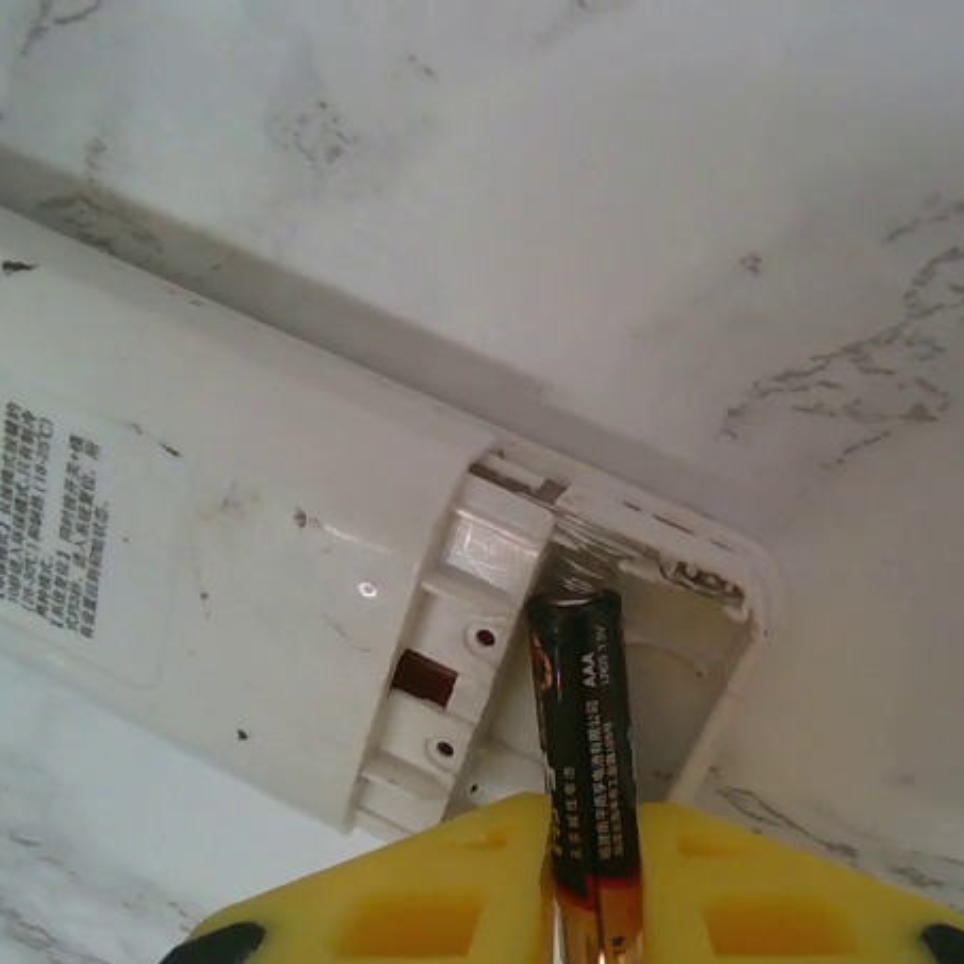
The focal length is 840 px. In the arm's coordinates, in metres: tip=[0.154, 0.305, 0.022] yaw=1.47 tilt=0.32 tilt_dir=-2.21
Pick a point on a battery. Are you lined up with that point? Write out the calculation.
Battery: pixel (588, 790)
Going straight down, the gripper lands at: (596, 841)
Offset right in the image ≈ 0.002 m
Offset up in the image ≈ 0.012 m
Image right, in the arm's axes = (cos(yaw), sin(yaw)) = (cos(1.47), sin(1.47)) = (0.101, 0.995)
Image up, in the arm's axes = (-sin(yaw), cos(yaw)) = (-0.995, 0.101)
Move = offset right * image right + offset up * image up = 0.002 * (0.101, 0.995) + 0.012 * (-0.995, 0.101) = (-0.012, 0.003) m
New position = tip + move = (0.154, 0.305) + (-0.012, 0.003) = (0.142, 0.308) m
Length of the move = sqrt((-0.012)^2 + 0.003^2) = 0.012 m
Lined up (within 0.02 m)? 0.012 < 0.02, so yes
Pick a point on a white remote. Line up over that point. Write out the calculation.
White remote: pixel (211, 543)
Going straight down, the gripper lands at: (596, 841)
Offset right in the image ≈ -0.041 m
Offset up in the image ≈ 0.034 m
Image right, in the arm's axes = (cos(yaw), sin(yaw)) = (cos(1.47), sin(1.47)) = (0.101, 0.995)
Image up, in the arm's axes = (-sin(yaw), cos(yaw)) = (-0.995, 0.101)
Move = offset right * image right + offset up * image up = -0.041 * (0.101, 0.995) + 0.034 * (-0.995, 0.101) = (-0.038, -0.037) m
New position = tip + move = (0.154, 0.305) + (-0.038, -0.037) = (0.116, 0.268) m
Length of the move = sqrt((-0.038)^2 + (-0.037)^2) = 0.053 m
Lined up before moving (within 0.02 m)? 0.053 >= 0.02, so no
